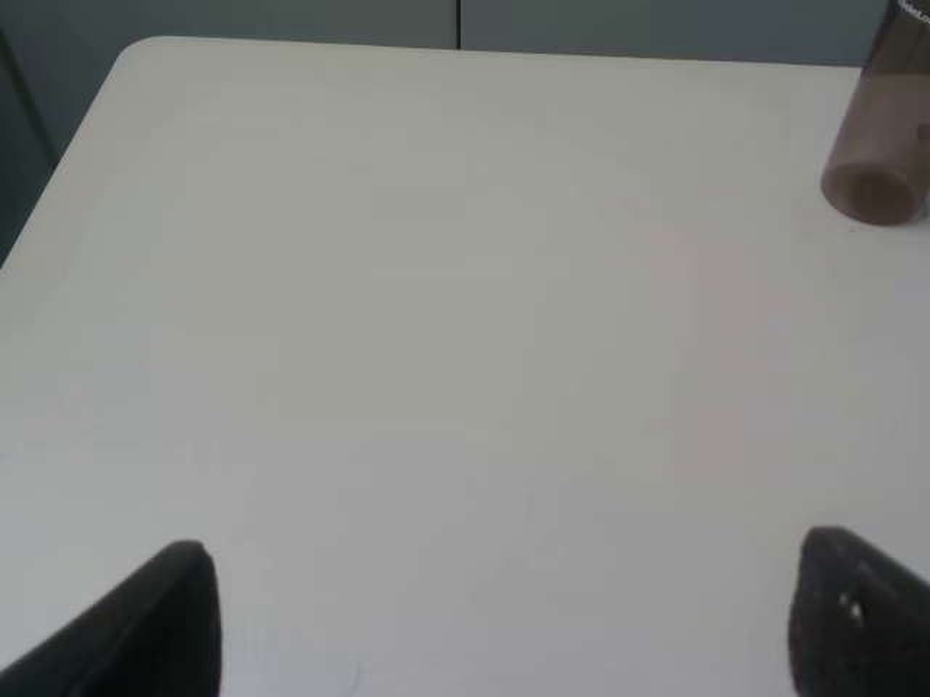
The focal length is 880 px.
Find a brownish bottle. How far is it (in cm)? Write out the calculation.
Position in the image: (876, 174)
Edge pixels: (875, 38), (875, 224)
Size in the image = 224 − 38 = 186 px
Physical size ≈ 10.8 cm
Distance from the camera = focal length × physical size / size in the image = 880 × 10.8 / 186 = 51.1 cm
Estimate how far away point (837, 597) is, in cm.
9.9
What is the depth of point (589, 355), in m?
0.46
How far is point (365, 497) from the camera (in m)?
0.40
